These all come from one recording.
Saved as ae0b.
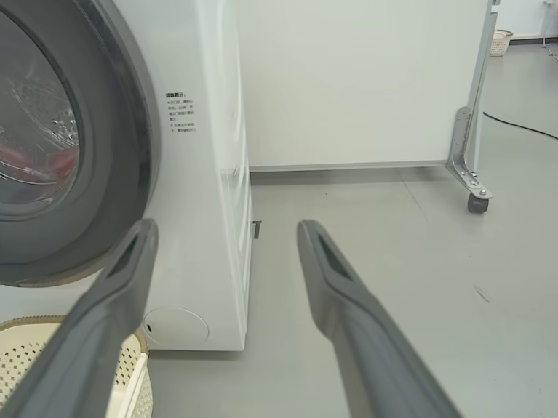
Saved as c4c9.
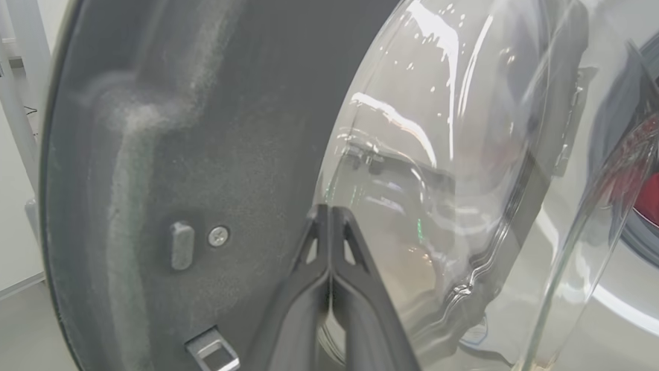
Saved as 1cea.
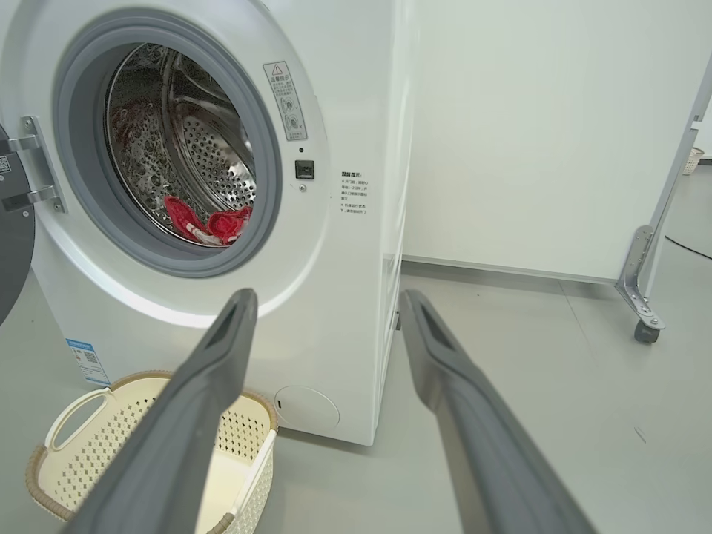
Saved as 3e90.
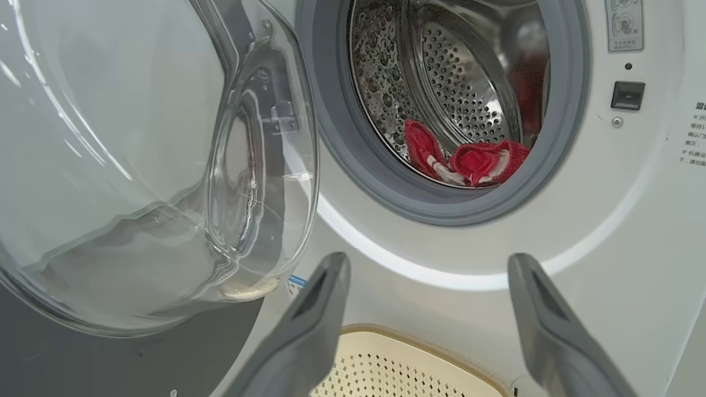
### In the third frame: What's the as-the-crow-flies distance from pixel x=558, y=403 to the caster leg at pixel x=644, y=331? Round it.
In the real scene, pixel x=558, y=403 and the caster leg at pixel x=644, y=331 are separated by 31 centimeters, point to point.

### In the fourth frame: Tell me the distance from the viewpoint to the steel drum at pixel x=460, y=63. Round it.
The camera's distance to the steel drum at pixel x=460, y=63 comes out to 70 centimeters.

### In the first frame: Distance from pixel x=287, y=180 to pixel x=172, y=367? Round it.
The real-world distance between pixel x=172, y=367 and pixel x=287, y=180 is approximately 67 centimeters.

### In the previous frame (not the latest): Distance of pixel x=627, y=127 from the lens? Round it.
Along the camera's viewing axis, pixel x=627, y=127 is 77 centimeters out.

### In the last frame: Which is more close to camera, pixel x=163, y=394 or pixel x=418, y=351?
Pixel x=163, y=394 and pixel x=418, y=351 differ in depth, and the closer of them is pixel x=163, y=394.

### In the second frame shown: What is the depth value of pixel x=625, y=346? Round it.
From the look of it, pixel x=625, y=346 is 44 centimeters from the camera.

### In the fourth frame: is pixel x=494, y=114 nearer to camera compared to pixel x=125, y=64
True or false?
false

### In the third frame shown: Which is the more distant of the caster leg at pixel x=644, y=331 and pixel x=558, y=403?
For the caster leg at pixel x=644, y=331 versus pixel x=558, y=403, the deeper object is the caster leg at pixel x=644, y=331.

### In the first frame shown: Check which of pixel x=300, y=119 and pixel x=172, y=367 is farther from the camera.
Of pixel x=300, y=119 and pixel x=172, y=367, the one with the larger depth is pixel x=300, y=119.

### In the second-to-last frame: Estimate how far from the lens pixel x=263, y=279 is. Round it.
Seen from the camera, pixel x=263, y=279 lies at a depth of 45 centimeters.

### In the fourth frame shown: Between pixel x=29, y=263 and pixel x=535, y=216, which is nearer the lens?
Weighing pixel x=535, y=216 against pixel x=29, y=263 for camera distance, the nearer is pixel x=29, y=263.

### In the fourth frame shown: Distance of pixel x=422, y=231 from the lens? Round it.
The depth at pixel x=422, y=231 is 46 centimeters.

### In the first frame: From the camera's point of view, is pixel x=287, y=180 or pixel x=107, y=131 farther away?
Between pixel x=287, y=180 and pixel x=107, y=131, the one that lies farther from the camera is pixel x=287, y=180.

